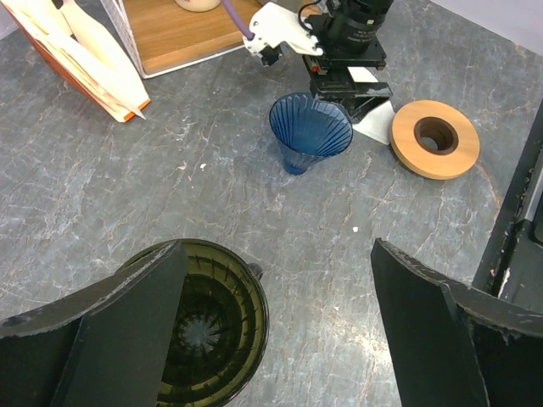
Question: Could you estimate how far the surface at (253, 342) is from the camera? Answer in a sentence.
Answer: It's roughly 23.1cm from the lens.

Question: How much farther from the viewer is the surface at (394, 156) than the surface at (14, 275)? Tell me briefly.
Answer: Estimated 10.0cm.

Question: which one closer to camera, the surface at (380, 281) or the surface at (52, 328)? Answer in a sentence.
Answer: That would be the surface at (52, 328).

Question: Work out how far the surface at (52, 328) is from the surface at (380, 281). Tell me briefly.
Answer: About 10.6cm, straight-line.

Question: distance between the surface at (253, 342) and the surface at (394, 156)? Answer in a sentence.
Answer: They're about 35.0cm apart.

